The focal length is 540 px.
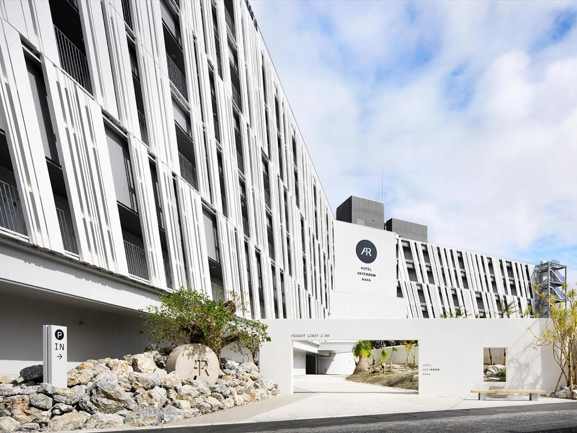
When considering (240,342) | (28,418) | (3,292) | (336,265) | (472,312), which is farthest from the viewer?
(472,312)

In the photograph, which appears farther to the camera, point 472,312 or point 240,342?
point 472,312

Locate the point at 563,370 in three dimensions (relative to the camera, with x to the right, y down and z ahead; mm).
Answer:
(11145, 6242, 21872)

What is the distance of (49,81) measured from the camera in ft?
45.5

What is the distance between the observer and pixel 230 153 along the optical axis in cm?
2725

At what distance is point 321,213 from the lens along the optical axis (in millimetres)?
53222

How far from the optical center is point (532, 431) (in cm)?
1123

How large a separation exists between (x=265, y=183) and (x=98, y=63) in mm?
19698

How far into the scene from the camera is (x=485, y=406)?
17867 millimetres

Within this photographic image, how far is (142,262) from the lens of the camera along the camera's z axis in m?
19.0

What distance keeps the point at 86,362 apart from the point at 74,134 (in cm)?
643

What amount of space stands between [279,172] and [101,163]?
74.3 feet

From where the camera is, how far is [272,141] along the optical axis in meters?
36.7

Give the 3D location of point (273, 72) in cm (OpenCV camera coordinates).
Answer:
(-109, -1027, 3834)

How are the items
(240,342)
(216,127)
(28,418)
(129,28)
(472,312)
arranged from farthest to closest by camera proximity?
(472,312), (216,127), (240,342), (129,28), (28,418)

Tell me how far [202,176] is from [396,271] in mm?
42848

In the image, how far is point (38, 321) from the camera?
15.5 meters

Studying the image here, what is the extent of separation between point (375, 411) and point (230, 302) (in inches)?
333

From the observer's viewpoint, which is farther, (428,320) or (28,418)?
(428,320)

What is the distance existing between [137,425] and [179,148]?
565 inches

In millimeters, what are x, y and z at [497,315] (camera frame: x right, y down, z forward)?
(29751, 14130, 76596)

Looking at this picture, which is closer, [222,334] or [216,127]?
[222,334]

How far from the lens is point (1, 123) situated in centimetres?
1214
